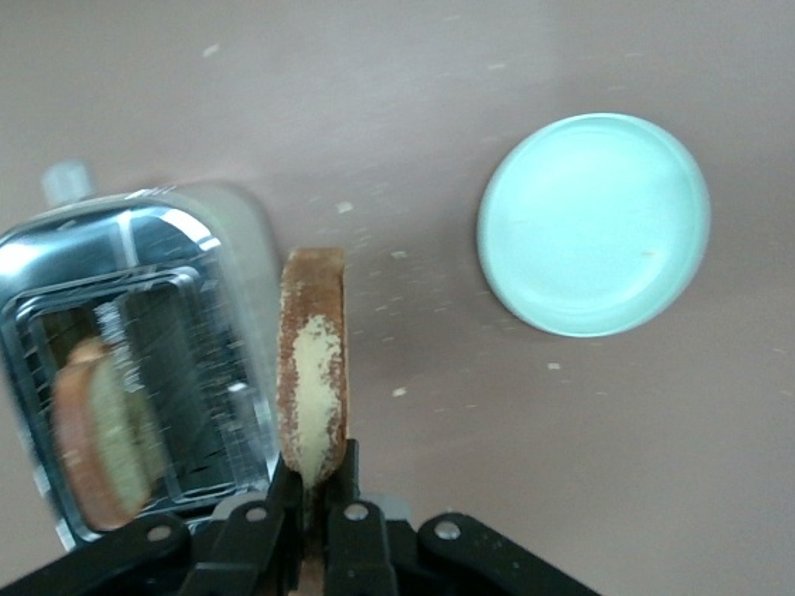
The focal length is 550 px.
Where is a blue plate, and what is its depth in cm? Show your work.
Location: (595, 218)
Endpoints: (479, 225), (708, 225)
Apparent size = 708 - 479 = 229 px
Real size ≈ 20.5 cm
Depth = focal length · real size / apparent size = 550 · 20.5 / 229 = 49.2 cm
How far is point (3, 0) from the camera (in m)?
0.457
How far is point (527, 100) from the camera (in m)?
0.480
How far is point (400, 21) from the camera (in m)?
0.466
